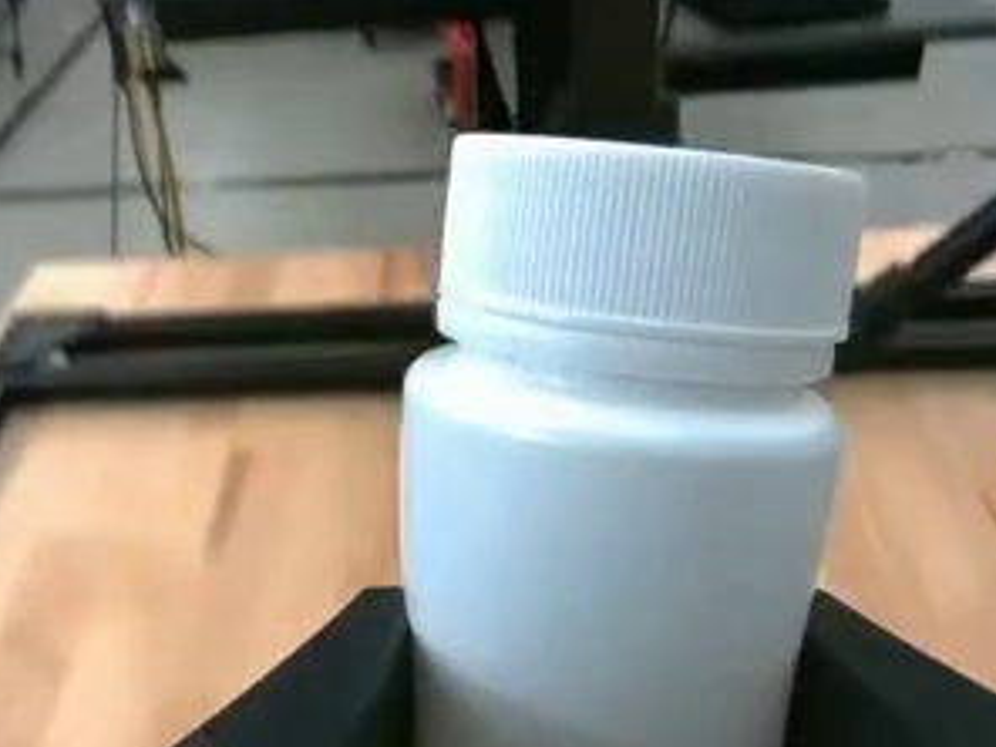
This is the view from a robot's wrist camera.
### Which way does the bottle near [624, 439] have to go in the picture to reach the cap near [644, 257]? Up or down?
Up

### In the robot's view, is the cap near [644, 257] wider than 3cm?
No

